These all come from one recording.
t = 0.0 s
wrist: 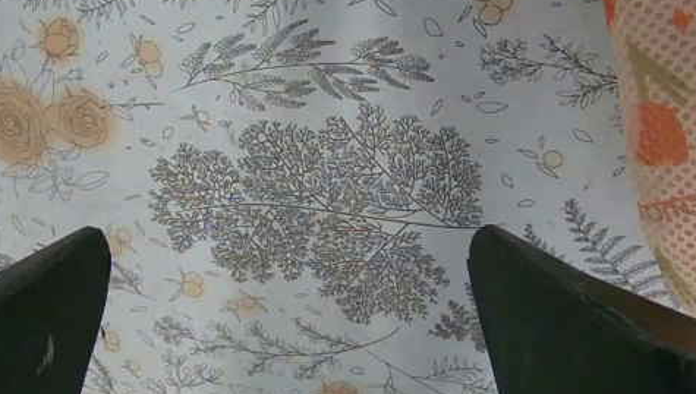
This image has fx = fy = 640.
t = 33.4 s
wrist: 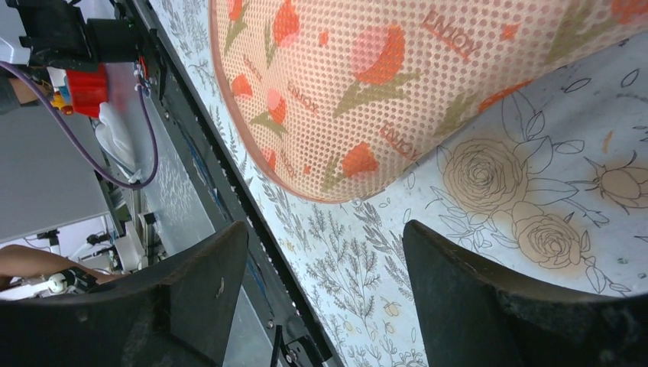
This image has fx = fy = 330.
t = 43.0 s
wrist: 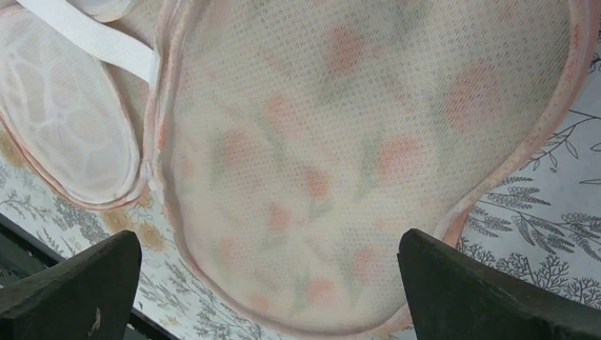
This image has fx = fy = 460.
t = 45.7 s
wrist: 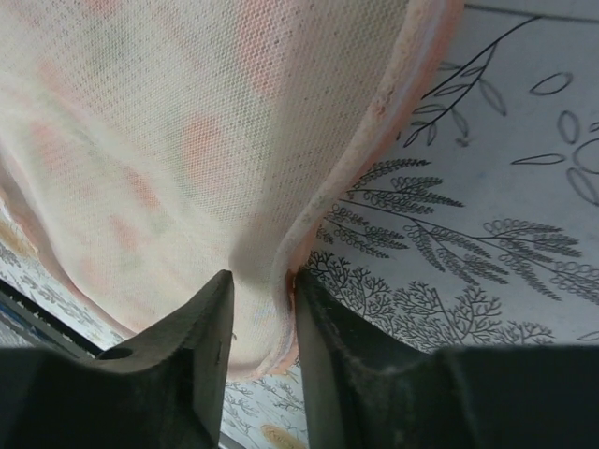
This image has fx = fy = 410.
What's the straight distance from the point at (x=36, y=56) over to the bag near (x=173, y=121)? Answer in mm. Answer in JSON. {"value_mm": 58}
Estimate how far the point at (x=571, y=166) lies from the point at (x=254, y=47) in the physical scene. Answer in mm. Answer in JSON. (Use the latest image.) {"value_mm": 75}
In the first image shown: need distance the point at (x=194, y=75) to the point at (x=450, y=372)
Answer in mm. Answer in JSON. {"value_mm": 183}
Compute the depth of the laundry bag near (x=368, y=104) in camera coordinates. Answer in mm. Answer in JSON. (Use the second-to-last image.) {"value_mm": 231}
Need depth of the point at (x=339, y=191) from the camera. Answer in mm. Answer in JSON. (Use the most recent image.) {"value_mm": 107}
